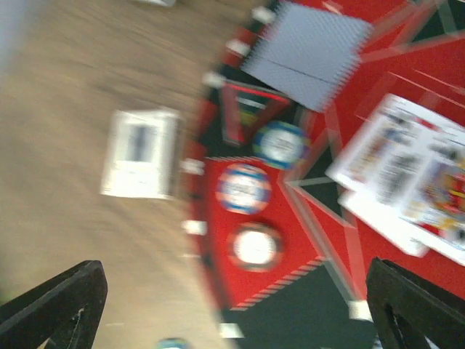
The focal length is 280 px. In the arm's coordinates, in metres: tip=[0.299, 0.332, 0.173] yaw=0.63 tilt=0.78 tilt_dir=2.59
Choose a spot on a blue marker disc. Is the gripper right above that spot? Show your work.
Blue marker disc: pixel (281, 142)
Spot straight below the gripper: (300, 263)
Error right in the picture ≈ -0.008 m
Error up in the picture ≈ 0.098 m
Picture right, in the arm's axes = (cos(yaw), sin(yaw)) = (cos(0.63), sin(0.63)) = (0.808, 0.589)
Picture up, in the arm's axes = (-sin(yaw), cos(yaw)) = (-0.589, 0.808)
Move = error right × picture right + error up × picture up = -0.008 × (0.808, 0.589) + 0.098 × (-0.589, 0.808) = (-0.064, 0.074) m
Target = tip + move = (0.299, 0.332) + (-0.064, 0.074) = (0.235, 0.406) m
Length of the move = √((-0.064)² + 0.074²) = 0.098 m
Lined up (within 0.02 m)? 0.098 ≥ 0.02, so no
